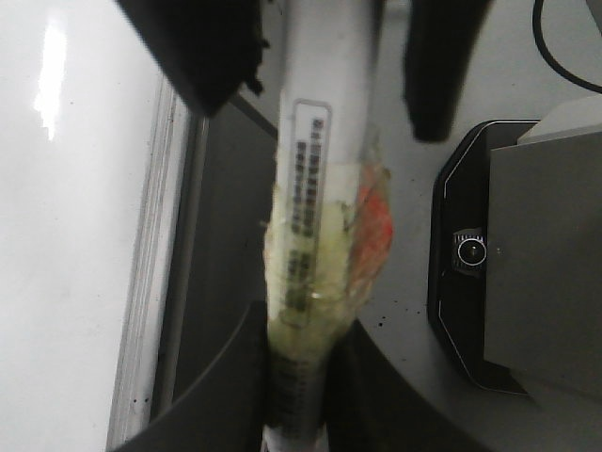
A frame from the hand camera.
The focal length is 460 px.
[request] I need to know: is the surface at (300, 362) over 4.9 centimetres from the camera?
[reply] yes
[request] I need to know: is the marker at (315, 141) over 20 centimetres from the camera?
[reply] no
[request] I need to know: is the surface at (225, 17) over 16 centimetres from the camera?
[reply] no
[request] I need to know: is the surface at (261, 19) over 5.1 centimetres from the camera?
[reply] yes
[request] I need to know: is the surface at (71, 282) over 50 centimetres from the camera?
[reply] no
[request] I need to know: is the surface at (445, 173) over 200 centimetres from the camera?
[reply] no
